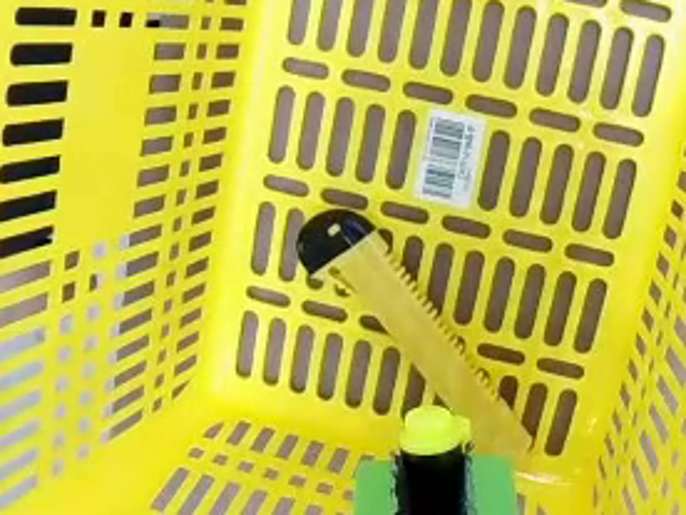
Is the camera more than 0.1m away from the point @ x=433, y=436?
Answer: yes
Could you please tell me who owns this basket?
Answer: I'm sorry, but the photo can't tell me who owns it.
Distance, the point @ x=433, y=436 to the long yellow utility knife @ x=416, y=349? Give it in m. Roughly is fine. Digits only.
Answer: 0.26
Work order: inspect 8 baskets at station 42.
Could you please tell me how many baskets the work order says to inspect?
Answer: 8 baskets.
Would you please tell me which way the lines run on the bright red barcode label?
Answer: Actually, the label is white, not red.
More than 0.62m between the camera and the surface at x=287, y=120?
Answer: no
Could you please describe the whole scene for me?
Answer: The camera looks down into a bright yellow plastic basket with slotted sides and a slotted bottom. A long yellowish object with a black rounded end and a notched edge lies diagonally inside, near a barcode label. At the lower edge, a green and black part with a yellow-green tip extends into view.
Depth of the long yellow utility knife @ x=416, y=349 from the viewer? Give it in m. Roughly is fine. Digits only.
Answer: 0.40
